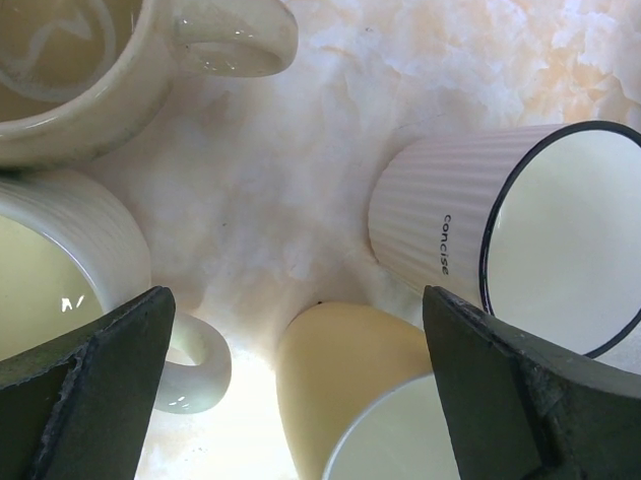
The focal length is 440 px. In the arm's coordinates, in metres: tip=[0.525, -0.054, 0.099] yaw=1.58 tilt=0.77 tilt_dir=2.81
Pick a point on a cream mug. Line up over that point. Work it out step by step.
Cream mug: pixel (20, 79)
Spot straight below the gripper: (249, 253)
Gap right in the picture ≈ -0.095 m
Gap up in the picture ≈ 0.079 m
Picture right, in the arm's axes = (cos(yaw), sin(yaw)) = (cos(1.58), sin(1.58)) = (-0.009, 1.000)
Picture up, in the arm's axes = (-sin(yaw), cos(yaw)) = (-1.000, -0.009)
Move = gap right · picture right + gap up · picture up = -0.095 · (-0.009, 1.000) + 0.079 · (-1.000, -0.009) = (-0.078, -0.096) m
Target = tip + move = (0.525, -0.054) + (-0.078, -0.096) = (0.447, -0.150) m
Length of the move = √((-0.078)² + (-0.096)²) = 0.124 m
Lined up already (within 0.02 m)? 0.124 ≥ 0.02, so no
